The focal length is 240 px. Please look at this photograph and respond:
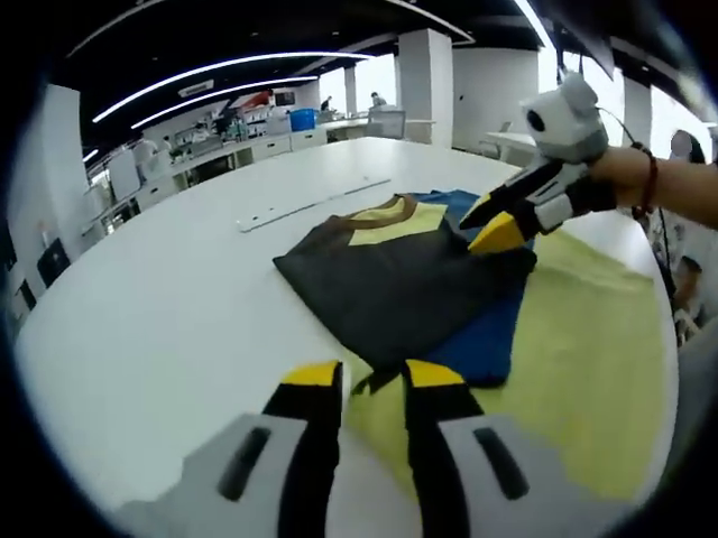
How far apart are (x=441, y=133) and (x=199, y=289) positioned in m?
4.504

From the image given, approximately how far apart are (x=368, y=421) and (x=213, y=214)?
1.501 ft

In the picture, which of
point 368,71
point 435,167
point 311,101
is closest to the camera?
point 435,167

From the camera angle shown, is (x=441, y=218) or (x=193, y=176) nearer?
(x=441, y=218)

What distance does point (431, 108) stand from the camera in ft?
10.869

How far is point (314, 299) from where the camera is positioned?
19.2cm

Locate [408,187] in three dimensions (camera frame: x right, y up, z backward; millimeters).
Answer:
(72, 141, -409)

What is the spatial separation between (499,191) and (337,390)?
0.227 meters

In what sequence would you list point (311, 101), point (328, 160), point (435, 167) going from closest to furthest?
1. point (435, 167)
2. point (328, 160)
3. point (311, 101)

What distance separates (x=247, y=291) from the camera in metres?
0.208

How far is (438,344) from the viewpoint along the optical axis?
0.493 feet

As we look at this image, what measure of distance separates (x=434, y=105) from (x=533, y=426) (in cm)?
442.3

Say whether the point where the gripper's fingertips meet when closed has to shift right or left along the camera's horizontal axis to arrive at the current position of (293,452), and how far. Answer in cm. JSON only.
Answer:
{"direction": "left", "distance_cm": 1.9}

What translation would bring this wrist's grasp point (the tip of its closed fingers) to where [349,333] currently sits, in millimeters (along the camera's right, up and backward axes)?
(-11, 3, -38)

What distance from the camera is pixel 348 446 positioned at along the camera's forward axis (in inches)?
4.01

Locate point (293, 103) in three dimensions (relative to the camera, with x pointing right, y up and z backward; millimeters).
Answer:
(-1660, 3554, -4115)

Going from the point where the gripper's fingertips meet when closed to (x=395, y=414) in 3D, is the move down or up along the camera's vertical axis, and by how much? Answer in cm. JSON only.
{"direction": "down", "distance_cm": 3.5}

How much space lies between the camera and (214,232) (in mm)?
322

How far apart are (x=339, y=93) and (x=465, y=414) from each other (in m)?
6.899

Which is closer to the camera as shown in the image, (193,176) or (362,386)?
(362,386)

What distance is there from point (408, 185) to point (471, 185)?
0.426ft

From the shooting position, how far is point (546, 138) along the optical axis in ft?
0.447

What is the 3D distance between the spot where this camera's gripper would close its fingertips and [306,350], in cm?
5.3

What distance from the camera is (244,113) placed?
4351 mm

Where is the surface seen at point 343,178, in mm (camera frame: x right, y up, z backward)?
(-53, 182, -471)

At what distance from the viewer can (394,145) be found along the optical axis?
800 millimetres

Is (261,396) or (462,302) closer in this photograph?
(261,396)
